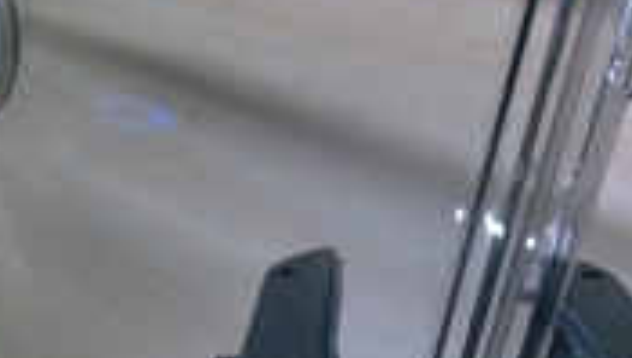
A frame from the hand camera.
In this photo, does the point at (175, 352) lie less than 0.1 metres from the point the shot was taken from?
No.
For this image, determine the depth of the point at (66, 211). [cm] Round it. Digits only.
24
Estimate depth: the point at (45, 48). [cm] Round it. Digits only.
30
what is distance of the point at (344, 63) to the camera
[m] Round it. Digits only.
0.23
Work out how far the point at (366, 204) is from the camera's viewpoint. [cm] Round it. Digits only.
19
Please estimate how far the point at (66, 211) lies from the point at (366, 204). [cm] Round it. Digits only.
10
